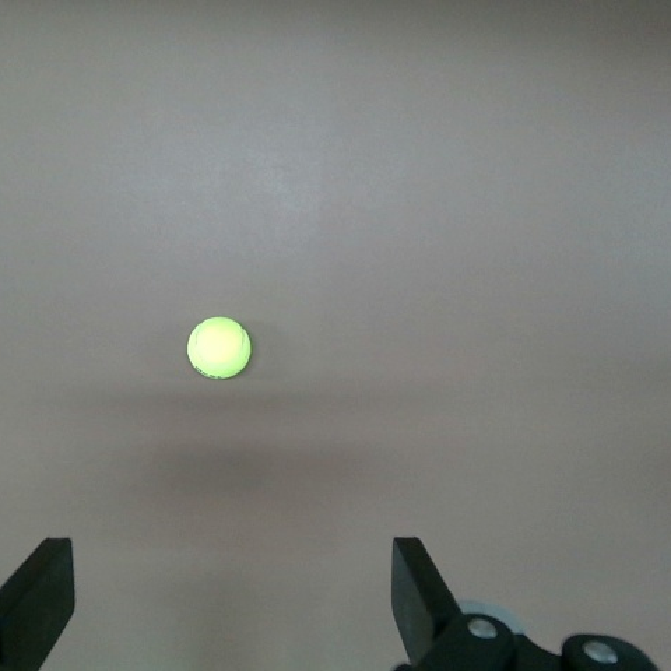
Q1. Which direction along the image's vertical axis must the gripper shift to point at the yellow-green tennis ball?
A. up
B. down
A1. A.

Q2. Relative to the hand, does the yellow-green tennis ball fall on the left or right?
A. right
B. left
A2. B.

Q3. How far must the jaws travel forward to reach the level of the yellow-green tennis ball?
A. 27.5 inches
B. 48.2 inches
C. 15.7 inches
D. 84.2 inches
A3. C.

